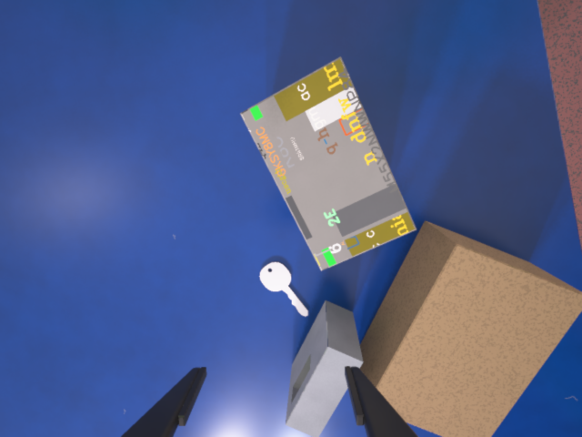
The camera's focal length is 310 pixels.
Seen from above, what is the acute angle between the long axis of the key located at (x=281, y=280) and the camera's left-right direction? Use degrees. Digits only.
53
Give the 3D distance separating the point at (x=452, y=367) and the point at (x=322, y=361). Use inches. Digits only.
3.5
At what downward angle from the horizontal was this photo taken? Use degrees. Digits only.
75
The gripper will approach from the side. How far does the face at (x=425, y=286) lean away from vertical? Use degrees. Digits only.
0
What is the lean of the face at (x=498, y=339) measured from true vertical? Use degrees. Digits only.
90
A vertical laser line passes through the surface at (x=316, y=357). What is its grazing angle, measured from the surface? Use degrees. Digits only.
1
